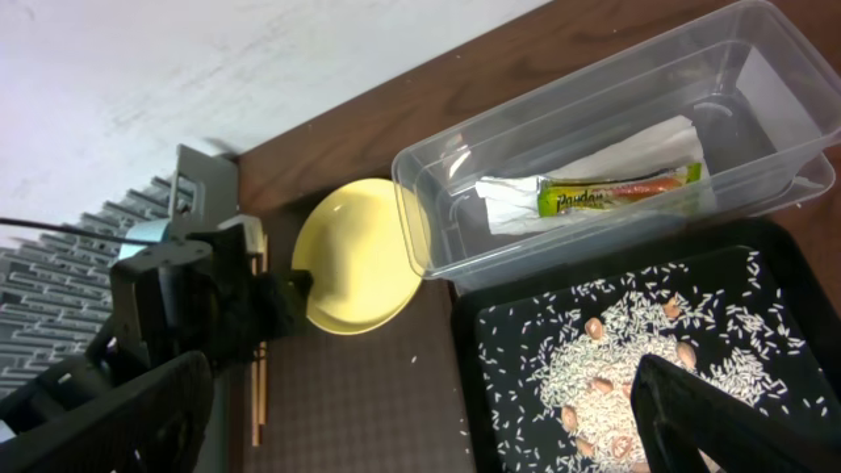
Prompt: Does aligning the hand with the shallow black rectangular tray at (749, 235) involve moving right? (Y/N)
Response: Y.

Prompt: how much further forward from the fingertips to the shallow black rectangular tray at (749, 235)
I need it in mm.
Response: 240 mm.

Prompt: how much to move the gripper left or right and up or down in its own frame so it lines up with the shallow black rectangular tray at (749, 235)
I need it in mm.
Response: Right 267 mm / down 71 mm.

